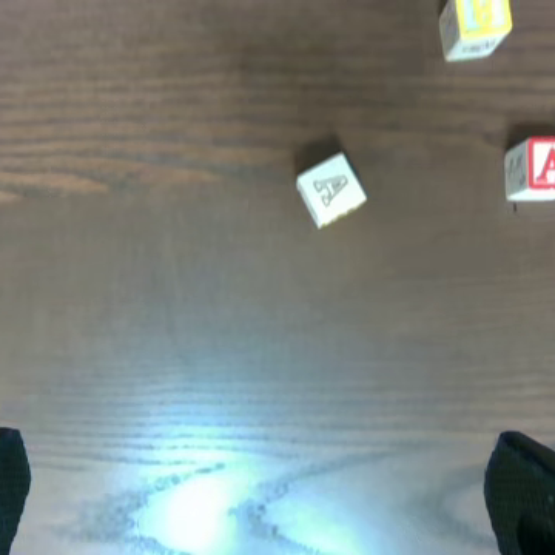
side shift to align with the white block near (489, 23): right by 13.6cm
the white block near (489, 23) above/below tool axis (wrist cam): up by 7.8cm
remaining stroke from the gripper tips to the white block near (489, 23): 24.8cm
